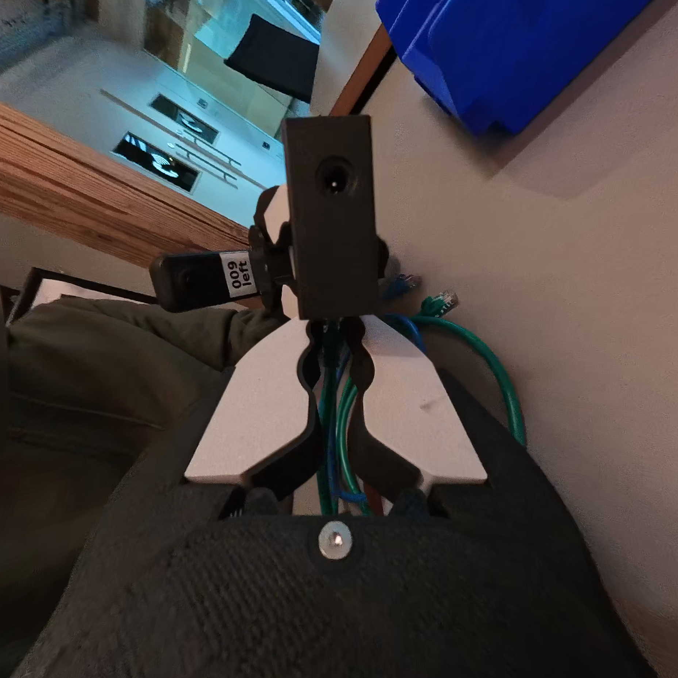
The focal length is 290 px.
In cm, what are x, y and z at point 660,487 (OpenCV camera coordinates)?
(12.1, 5.6, 11.2)

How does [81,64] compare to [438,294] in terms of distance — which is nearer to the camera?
[438,294]

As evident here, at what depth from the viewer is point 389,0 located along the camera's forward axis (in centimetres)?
29.0

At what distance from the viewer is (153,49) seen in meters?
4.017

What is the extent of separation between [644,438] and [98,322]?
519 mm

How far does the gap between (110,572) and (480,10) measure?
0.890ft

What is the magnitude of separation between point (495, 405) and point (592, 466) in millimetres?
50

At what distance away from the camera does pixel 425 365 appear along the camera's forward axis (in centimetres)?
9.6

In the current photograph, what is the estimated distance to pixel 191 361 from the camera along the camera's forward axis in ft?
1.340

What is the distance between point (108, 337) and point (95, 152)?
0.647 metres

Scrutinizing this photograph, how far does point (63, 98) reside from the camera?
292.1 centimetres

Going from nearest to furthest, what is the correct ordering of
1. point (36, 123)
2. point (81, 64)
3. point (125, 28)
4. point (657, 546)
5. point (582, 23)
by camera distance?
point (657, 546)
point (582, 23)
point (36, 123)
point (81, 64)
point (125, 28)

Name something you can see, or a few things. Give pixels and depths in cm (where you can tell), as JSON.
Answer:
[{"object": "table", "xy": [535, 288], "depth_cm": 17.5}, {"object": "blue cord", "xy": [333, 455]}, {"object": "black switch", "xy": [332, 217], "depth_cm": 8.1}, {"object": "green cord", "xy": [329, 387]}, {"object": "blue bin", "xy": [516, 50], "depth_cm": 17.7}]

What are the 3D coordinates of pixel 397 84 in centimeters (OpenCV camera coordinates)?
(9.0, -39.3, 44.8)

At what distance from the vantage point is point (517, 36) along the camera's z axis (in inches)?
6.77

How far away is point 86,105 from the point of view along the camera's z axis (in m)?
3.047

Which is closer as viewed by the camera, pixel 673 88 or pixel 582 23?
pixel 673 88

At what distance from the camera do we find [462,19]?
0.529 feet
